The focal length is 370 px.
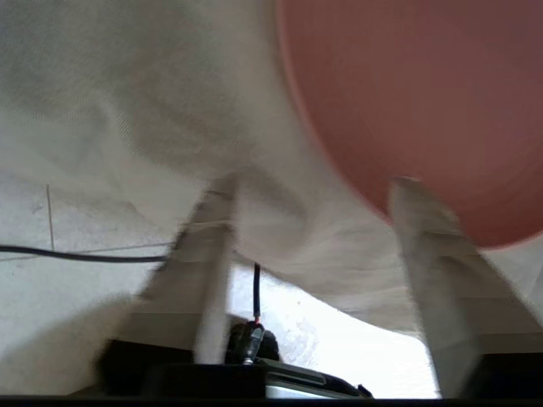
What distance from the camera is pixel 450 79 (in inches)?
7.17

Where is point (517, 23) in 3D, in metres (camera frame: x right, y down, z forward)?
(0.131, -0.096, 0.191)

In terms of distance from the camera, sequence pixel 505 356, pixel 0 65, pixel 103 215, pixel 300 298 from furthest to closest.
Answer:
1. pixel 300 298
2. pixel 103 215
3. pixel 0 65
4. pixel 505 356

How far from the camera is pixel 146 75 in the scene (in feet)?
0.467

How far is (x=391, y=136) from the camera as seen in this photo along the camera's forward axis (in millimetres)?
174

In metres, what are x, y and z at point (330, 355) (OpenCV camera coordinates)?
(0.118, 0.302, 0.722)

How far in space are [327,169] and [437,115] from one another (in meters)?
0.066

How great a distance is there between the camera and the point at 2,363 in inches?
20.95

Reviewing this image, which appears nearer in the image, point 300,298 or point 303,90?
point 303,90

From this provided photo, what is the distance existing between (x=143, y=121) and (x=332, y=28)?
0.087 metres

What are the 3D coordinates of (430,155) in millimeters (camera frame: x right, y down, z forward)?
(80, -24, 182)

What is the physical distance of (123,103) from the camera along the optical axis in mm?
143

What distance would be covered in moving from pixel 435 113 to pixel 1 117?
0.187m

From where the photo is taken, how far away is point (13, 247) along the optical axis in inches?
20.91

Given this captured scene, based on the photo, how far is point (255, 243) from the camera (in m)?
0.195

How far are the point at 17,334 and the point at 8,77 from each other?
1.775ft

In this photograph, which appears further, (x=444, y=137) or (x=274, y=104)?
(x=444, y=137)

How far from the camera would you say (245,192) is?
0.167 m

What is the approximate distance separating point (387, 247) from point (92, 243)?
0.500 metres

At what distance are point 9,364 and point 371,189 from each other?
1.994 ft

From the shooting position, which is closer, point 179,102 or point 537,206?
point 179,102

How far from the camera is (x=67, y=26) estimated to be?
0.426 ft

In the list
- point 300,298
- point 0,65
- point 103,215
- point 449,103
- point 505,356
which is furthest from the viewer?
point 300,298
